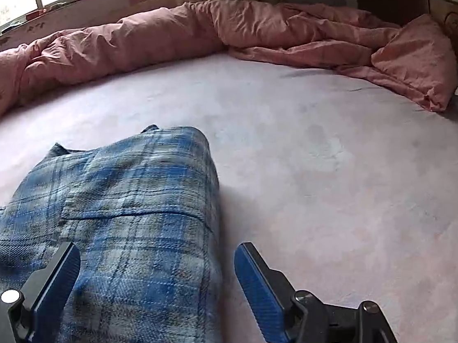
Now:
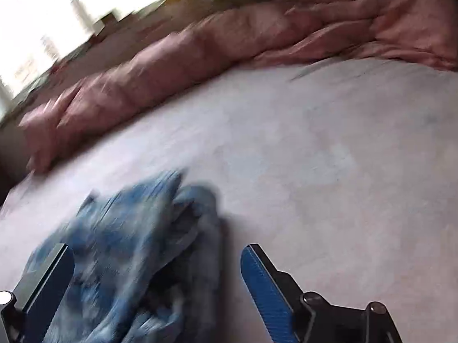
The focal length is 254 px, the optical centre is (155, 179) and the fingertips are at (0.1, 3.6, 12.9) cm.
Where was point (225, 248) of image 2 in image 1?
[224, 216]
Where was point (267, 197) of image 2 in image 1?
[265, 172]
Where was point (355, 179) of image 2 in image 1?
[352, 172]
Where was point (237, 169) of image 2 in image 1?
[230, 139]
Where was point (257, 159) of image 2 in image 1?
[251, 135]
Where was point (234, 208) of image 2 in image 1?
[230, 176]
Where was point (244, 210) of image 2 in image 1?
[242, 179]
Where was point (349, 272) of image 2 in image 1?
[356, 254]
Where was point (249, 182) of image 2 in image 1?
[244, 154]
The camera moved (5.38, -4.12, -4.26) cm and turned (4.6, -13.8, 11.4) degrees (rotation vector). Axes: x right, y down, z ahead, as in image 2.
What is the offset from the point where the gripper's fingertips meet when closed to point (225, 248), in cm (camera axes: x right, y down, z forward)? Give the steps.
Same point in image 1: (224, 216)
Lens distortion: small
With the camera's turn undone = (224, 216) rotated by (-4.6, 13.8, -11.4) degrees = (306, 219)
Shift in x = 306 - 225 = 81 px
Pixels from centre = 306 - 155 = 151 px
Depth = (focal length * move right - pixels from centre * move ahead) / shift = (254 * 5.38 - 151 * (-4.26)) / 81 = (1366.52 - (-643.26)) / 81 = 2009.78 / 81 = 24.8 cm
Right of the camera ~ 7.1 cm
Down from the camera ~ 7.1 cm
Offset = (right, down, depth) - fingertips = (7.1, 7.1, 24.8) - (0.1, 3.6, 12.9) = (7.0, 3.5, 11.9) cm
Between the fingers? no
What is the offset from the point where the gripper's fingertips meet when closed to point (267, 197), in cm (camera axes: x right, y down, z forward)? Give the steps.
Same point in image 1: (265, 172)
Lens distortion: small
With the camera's turn undone = (265, 172) rotated by (-4.6, 13.8, -11.4) degrees = (345, 161)
Shift in x = 345 - 267 = 78 px
Pixels from centre = 345 - 155 = 190 px
Depth = (focal length * move right - pixels from centre * move ahead) / shift = (254 * 5.38 - 190 * (-4.26)) / 78 = (1366.52 - (-809.4)) / 78 = 2175.92 / 78 = 27.9 cm
Right of the camera ~ 13.2 cm
Down from the camera ~ 2.2 cm
Offset = (right, down, depth) - fingertips = (13.2, 2.2, 27.9) - (0.1, 3.6, 12.9) = (13.1, -1.4, 15.0) cm
Between the fingers? no
